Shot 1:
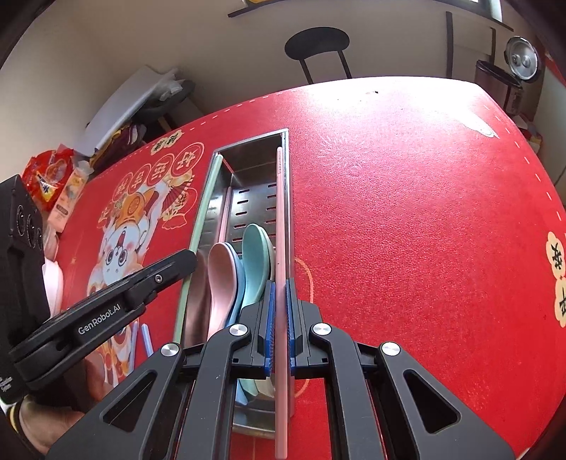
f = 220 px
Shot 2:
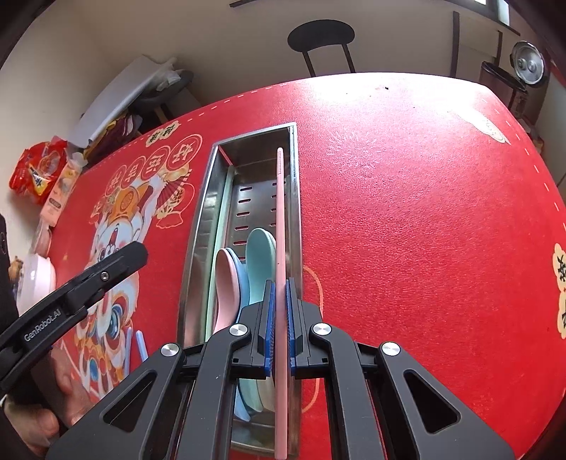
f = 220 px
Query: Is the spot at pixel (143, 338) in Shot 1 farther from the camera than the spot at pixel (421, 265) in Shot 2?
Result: Yes
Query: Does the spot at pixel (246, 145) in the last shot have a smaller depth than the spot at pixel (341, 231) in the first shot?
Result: No
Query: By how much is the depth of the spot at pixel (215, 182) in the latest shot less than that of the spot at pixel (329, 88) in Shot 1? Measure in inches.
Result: 3.9 inches
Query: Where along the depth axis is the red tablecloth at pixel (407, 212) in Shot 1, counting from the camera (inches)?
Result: 7.1 inches
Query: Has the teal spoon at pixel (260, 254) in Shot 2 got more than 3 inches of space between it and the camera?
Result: Yes
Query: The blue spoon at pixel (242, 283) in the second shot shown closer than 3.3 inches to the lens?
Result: No
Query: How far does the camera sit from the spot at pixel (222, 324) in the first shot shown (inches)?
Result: 6.6 inches
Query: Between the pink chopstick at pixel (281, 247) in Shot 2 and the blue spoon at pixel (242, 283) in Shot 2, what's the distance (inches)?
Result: 1.9 inches
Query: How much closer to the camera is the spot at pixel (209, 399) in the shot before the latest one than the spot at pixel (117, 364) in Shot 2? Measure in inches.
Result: 5.7 inches
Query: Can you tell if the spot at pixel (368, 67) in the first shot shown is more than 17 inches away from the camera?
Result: Yes
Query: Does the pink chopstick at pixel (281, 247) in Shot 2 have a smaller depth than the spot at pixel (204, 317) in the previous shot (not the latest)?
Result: Yes
